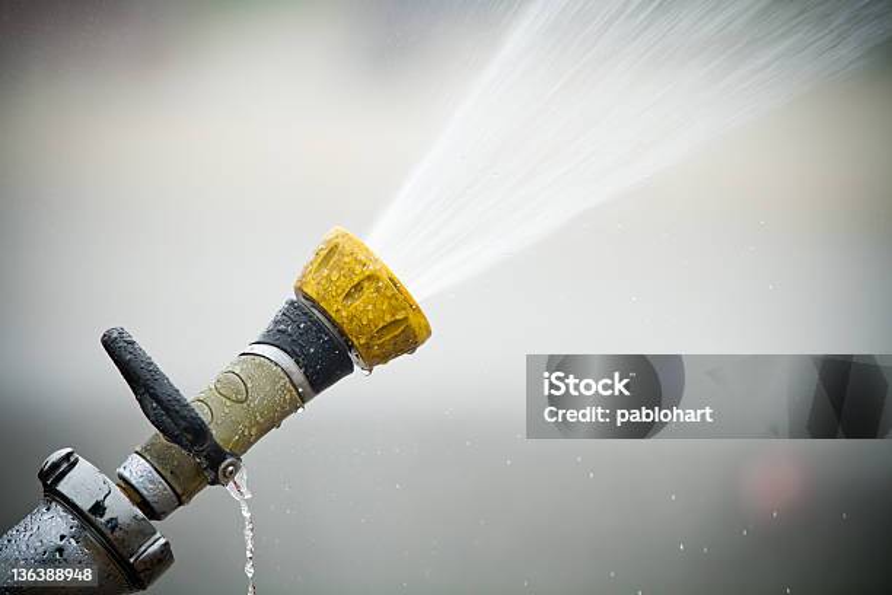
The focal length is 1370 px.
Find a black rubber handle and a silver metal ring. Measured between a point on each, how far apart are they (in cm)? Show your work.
Black rubber handle: pixel (165, 403), depth ≈ 75.4 cm
Silver metal ring: pixel (284, 368), depth ≈ 81.3 cm
Offset across the image ≈ 6.1 cm
Depth offset = 81.3 − 75.4 = 5.9 cm
Distance = √(offset across the image² + depth offset²) = √(6.1² + 5.9²) = 8.5 cm
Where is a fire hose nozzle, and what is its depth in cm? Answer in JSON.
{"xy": [267, 371], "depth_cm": 81.0}
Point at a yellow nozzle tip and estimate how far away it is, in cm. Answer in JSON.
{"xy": [363, 299], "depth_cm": 80.6}
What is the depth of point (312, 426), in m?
1.22
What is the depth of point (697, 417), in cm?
117.9
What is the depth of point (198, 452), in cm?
76.9
